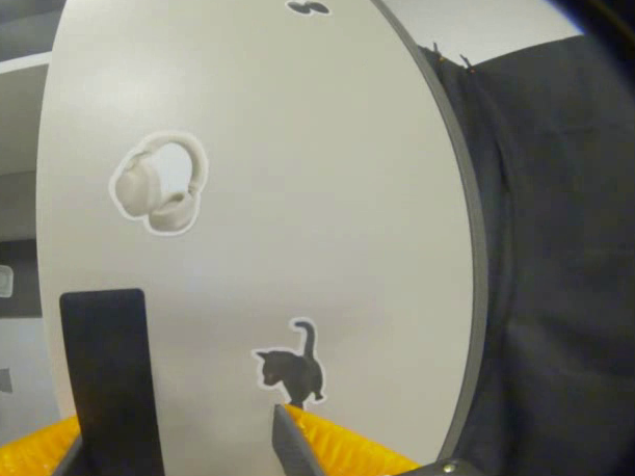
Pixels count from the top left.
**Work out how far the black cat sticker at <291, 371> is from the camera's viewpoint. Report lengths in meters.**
The camera is 0.138 meters from the black cat sticker at <291, 371>.

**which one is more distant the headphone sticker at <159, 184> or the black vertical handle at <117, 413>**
It would be the headphone sticker.

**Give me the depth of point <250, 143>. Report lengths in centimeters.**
14.1 centimeters, roughly.

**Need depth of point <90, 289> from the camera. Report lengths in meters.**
Roughly 0.102 meters from the viewpoint.

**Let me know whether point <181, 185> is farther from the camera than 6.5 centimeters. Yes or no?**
yes

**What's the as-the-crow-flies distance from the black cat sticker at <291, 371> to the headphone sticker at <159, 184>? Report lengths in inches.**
The distance is about 4.2 inches.

